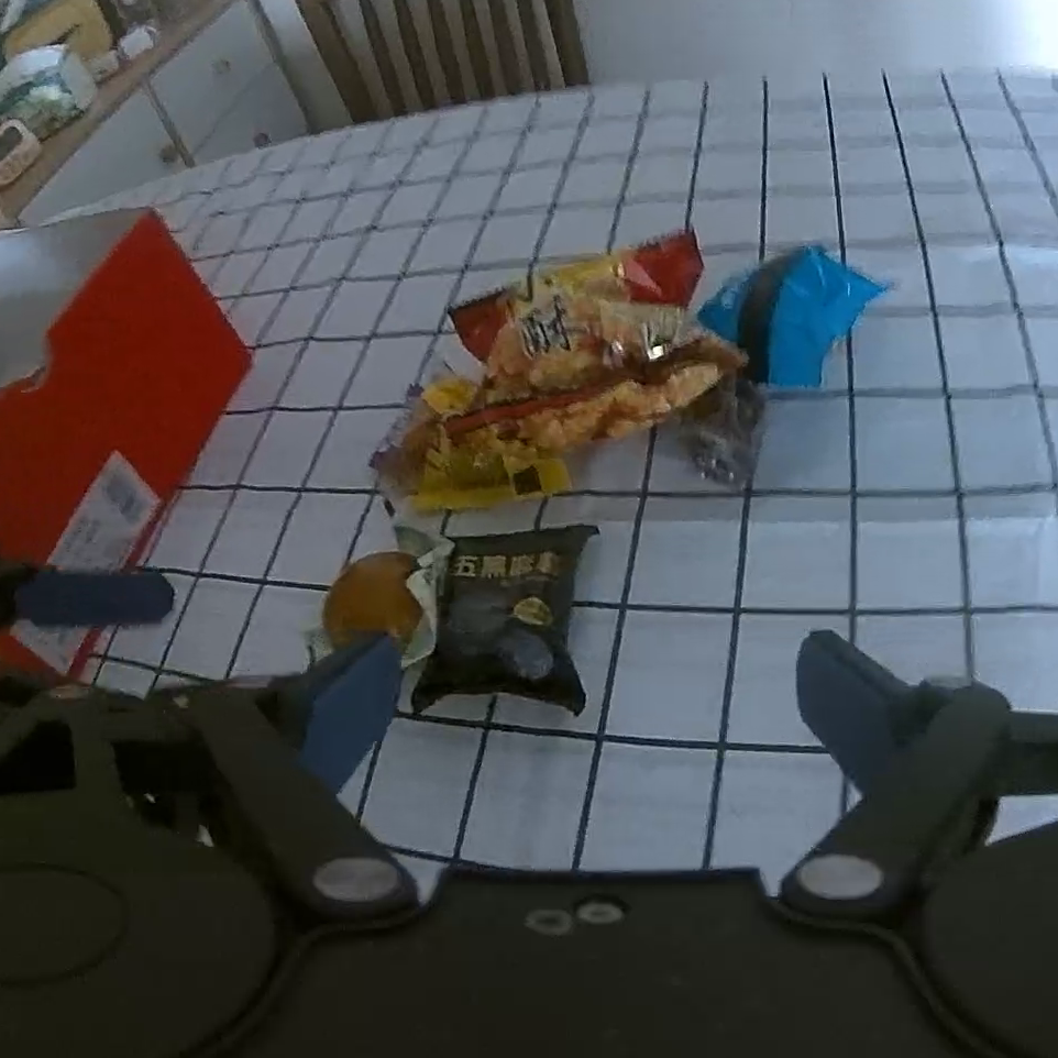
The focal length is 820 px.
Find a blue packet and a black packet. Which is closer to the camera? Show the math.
Blue packet: at (785, 326), depth ~ 27.5 cm
Black packet: at (505, 623), depth ~ 24.3 cm
Comparison: 24.3 < 27.5
Closer to the camera: black packet
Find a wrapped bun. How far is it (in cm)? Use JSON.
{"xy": [373, 601], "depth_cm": 25.3}
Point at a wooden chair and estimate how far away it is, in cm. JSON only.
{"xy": [444, 18], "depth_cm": 102.0}
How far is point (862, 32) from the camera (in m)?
0.99
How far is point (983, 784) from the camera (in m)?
0.07
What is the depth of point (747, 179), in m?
0.40
